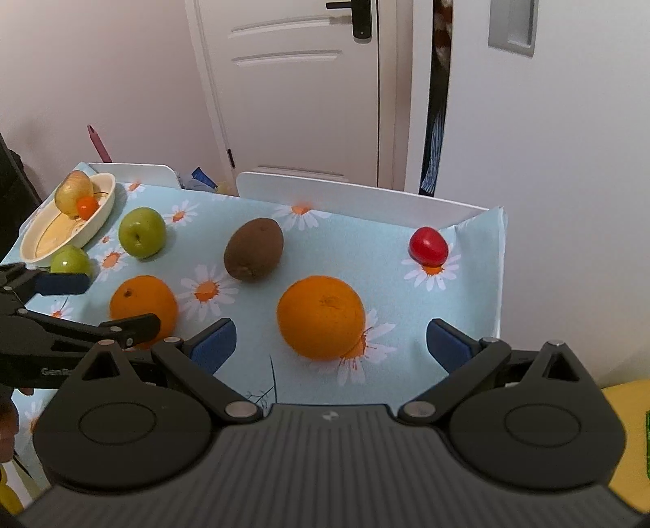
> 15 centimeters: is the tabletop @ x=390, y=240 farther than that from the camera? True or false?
True.
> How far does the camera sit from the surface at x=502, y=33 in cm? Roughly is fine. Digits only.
18
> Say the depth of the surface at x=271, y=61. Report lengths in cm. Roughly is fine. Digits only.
102
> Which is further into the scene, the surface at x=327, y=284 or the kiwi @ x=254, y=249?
kiwi @ x=254, y=249
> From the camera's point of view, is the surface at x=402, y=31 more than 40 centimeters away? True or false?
True.
